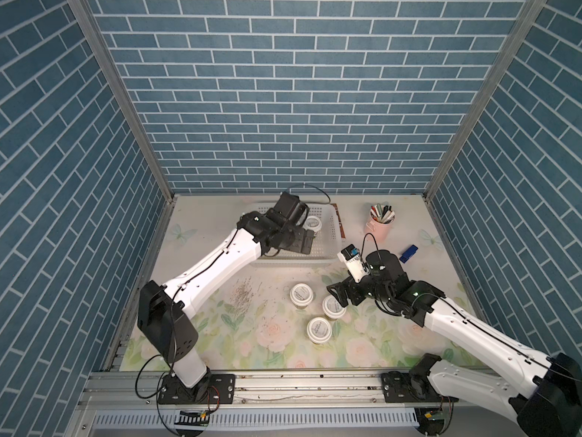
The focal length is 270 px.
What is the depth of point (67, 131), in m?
0.693
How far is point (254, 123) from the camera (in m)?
0.999
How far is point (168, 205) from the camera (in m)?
1.254
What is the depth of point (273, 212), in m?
0.607
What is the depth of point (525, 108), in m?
0.769
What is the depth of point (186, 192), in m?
1.266
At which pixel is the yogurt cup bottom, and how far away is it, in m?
(319, 329), 0.793 m
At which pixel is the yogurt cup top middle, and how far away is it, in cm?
(301, 295), 86.3 cm
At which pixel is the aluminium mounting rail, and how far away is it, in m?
(101, 390), 0.761 m
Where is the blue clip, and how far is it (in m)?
(407, 254), 1.010 m
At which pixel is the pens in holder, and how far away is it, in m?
(383, 214), 1.039 m
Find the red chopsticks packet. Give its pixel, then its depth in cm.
(342, 230), 109.1 cm
